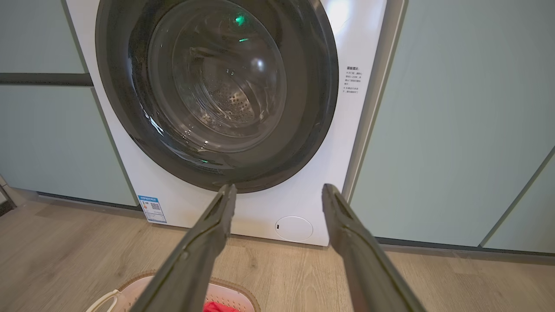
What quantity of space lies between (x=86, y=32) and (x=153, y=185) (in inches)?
15.84

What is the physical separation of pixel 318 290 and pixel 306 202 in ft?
0.803

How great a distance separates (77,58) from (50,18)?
0.091 meters

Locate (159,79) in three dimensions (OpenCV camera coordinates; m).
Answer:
(-0.261, -0.170, 0.475)

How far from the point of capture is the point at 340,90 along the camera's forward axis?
42.9cm

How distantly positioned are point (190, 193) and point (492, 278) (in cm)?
95.2

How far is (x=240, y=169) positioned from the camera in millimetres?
526

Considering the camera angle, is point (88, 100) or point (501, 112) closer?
point (501, 112)

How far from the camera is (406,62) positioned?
40.8cm

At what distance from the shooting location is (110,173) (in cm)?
64.8

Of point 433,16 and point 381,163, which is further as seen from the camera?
point 381,163

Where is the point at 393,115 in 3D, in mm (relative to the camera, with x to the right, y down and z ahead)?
(254, -86, 459)

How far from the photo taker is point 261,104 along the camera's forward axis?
479 mm

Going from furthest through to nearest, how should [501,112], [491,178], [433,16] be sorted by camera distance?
[491,178] > [501,112] > [433,16]

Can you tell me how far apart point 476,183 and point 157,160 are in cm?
81.5

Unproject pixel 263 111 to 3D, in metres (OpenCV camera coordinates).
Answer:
(-0.027, -0.099, 0.484)

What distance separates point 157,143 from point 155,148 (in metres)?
0.015

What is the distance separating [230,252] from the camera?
0.668m

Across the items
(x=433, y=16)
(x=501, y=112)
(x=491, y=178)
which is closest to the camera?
(x=433, y=16)

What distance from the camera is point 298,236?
661mm

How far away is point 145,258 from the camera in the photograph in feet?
2.090

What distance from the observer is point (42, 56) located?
1.563ft
